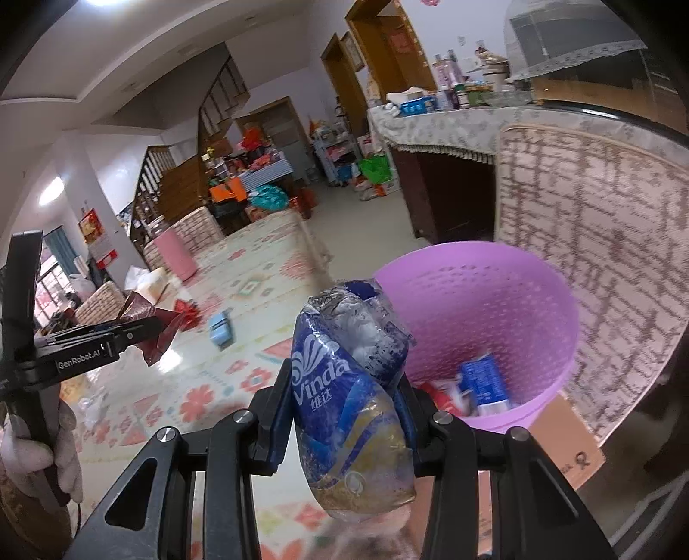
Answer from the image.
Q1. Depth-wise, pixel (121, 362) or pixel (299, 130): which comes first? Answer in JSON.
A1. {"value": "pixel (121, 362)"}

Q2. If I'm looking through this camera, how far away is pixel (156, 120)? In cm, please. Answer in JSON.
A2. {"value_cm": 342.5}

Q3. What's farther from the viewpoint: pixel (370, 411) or pixel (313, 320)? Answer in JSON.
A3. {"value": "pixel (313, 320)"}

Q4. What's the camera depth reading for pixel (505, 334)? In cm, please. Answer in JSON.
A4. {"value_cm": 28.7}

Q5. Estimate how far from the lens pixel (527, 119) is. In cm, please. Answer in JSON.
A5. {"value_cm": 46.0}

Q6. Could you work out the distance between pixel (299, 130) and pixel (370, 411)? In cm, please. Answer in JSON.
A6. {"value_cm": 518.7}

